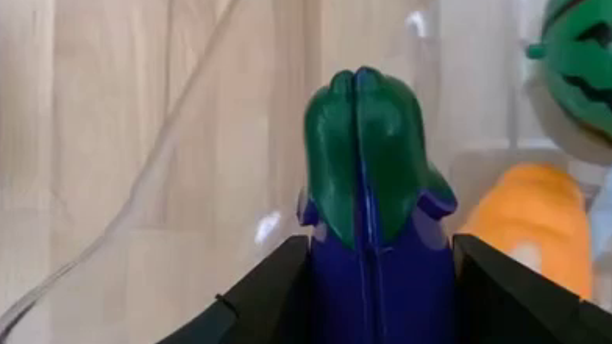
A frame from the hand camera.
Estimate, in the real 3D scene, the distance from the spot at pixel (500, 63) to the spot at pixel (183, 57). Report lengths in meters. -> 0.130 meters
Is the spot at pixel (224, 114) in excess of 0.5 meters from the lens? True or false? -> False
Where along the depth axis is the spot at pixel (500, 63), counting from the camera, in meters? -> 0.171 meters
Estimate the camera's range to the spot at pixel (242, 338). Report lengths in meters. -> 0.064 meters
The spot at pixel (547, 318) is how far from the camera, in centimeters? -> 6.7 centimeters
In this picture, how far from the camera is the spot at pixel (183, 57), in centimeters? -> 22.1 centimeters
